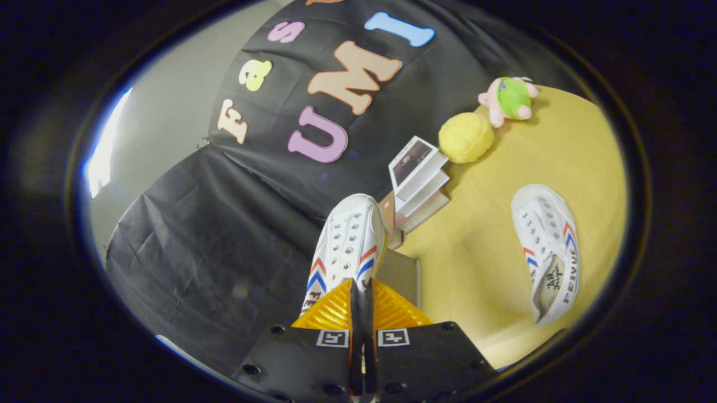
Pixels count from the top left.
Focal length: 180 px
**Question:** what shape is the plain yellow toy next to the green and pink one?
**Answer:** roughly round, like a ball

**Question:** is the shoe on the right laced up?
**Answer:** no, it has no laces in it

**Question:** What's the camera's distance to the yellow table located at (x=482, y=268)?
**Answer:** The distance from the camera to the yellow table located at (x=482, y=268) is 0.251 m.

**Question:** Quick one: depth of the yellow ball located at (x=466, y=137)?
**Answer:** By my estimate, the yellow ball located at (x=466, y=137) is 0.370 m from the camera.

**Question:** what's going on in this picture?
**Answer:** a gripper with yellow fingers is at a white shoe, with another shoe, a shoe rack or stand and a couple of toys on a yellow surface in front of a black cloth with colorful letters.

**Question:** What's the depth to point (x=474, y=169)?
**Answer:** The distance between the camera and point (x=474, y=169) comes out to 0.415 m.

